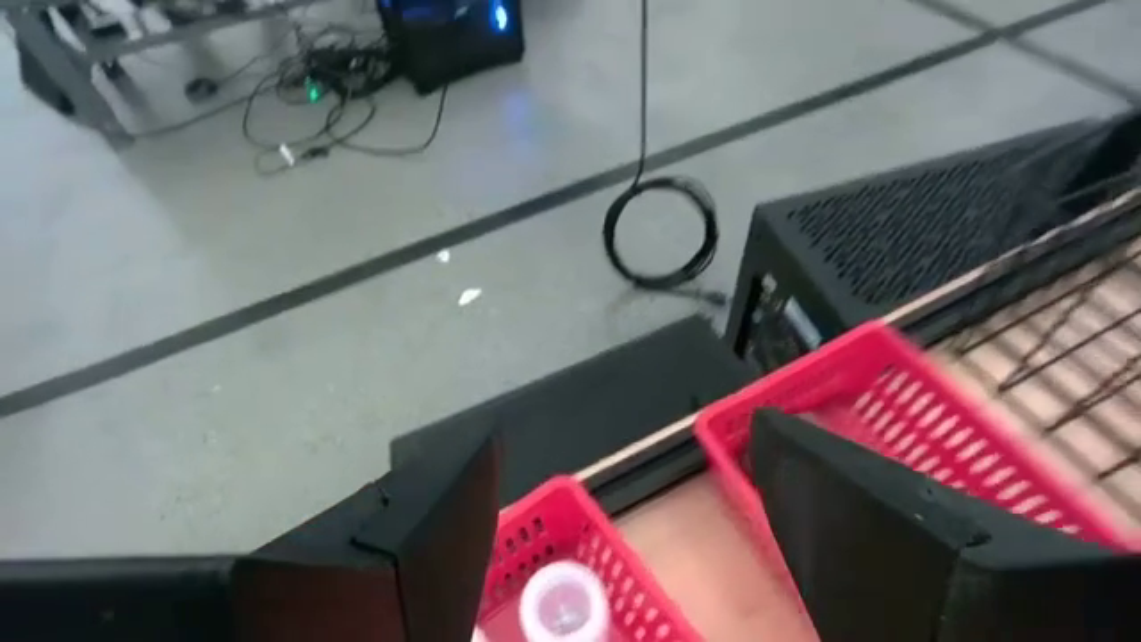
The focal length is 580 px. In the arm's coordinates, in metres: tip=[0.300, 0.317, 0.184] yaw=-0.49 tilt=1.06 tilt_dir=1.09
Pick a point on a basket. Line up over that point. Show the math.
Basket: pixel (557, 526)
Spot straight below the gripper: (612, 609)
Gap right in the picture ≈ -0.021 m
Gap up in the picture ≈ 0.040 m
Picture right, in the arm's axes = (cos(yaw), sin(yaw)) = (cos(-0.49), sin(-0.49)) = (0.882, -0.471)
Picture up, in the arm's axes = (-sin(yaw), cos(yaw)) = (0.471, 0.882)
Move = gap right · picture right + gap up · picture up = -0.021 · (0.882, -0.471) + 0.040 · (0.471, 0.882) = (0.000, 0.045) m
Target = tip + move = (0.300, 0.317) + (0.000, 0.045) = (0.300, 0.362) m
Distance to move = √(0.000² + 0.045²) = 0.045 m
Already lined up (within 0.02 m)? 0.045 ≥ 0.02, so no
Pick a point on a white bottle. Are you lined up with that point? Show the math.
White bottle: pixel (564, 607)
Spot straight below the gripper: (612, 609)
Gap right in the picture ≈ -0.017 m
Gap up in the picture ≈ 0.000 m
Picture right, in the arm's axes = (cos(yaw), sin(yaw)) = (cos(-0.49), sin(-0.49)) = (0.882, -0.471)
Picture up, in the arm's axes = (-sin(yaw), cos(yaw)) = (0.471, 0.882)
Move = gap right · picture right + gap up · picture up = -0.017 · (0.882, -0.471) + 0.000 · (0.471, 0.882) = (-0.015, 0.008) m
Target = tip + move = (0.300, 0.317) + (-0.015, 0.008) = (0.285, 0.325) m
Distance to move = √((-0.015)² + 0.008²) = 0.017 m
Lined up (within 0.02 m)? 0.017 < 0.02, so yes
